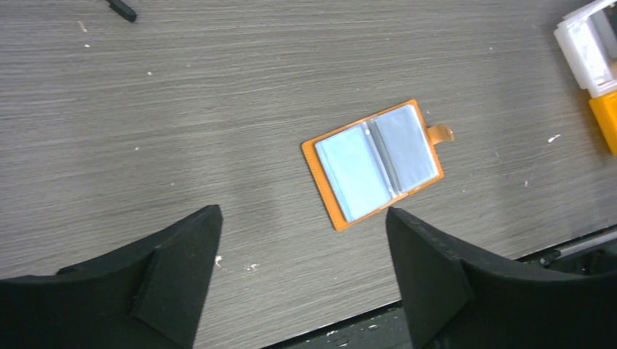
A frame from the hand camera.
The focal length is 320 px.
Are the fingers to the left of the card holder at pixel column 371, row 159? Yes
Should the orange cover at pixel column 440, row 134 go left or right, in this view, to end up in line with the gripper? Left
